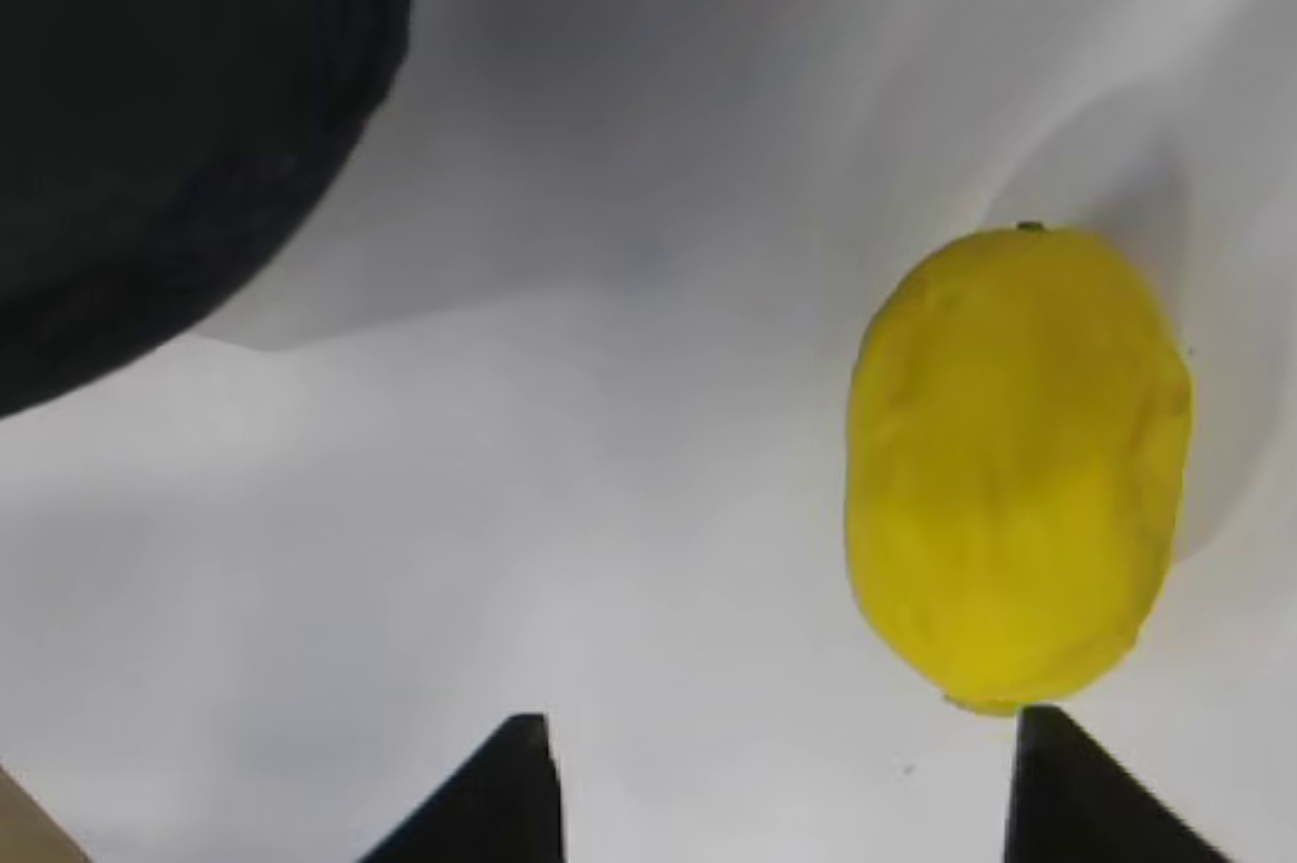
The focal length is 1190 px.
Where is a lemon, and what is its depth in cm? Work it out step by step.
Position in the image: (1020, 396)
Opposite edges: (850, 466), (1182, 474)
Size in pixels = √((1182 - 850)² + (474 - 466)²) = 332 px
Actual size ≈ 4.6 cm
Depth = focal length · actual size / size in pixels = 1190 · 4.6 / 332 = 16.5 cm
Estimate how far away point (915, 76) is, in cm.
20.0
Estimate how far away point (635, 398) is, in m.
0.232
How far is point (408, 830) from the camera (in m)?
0.093
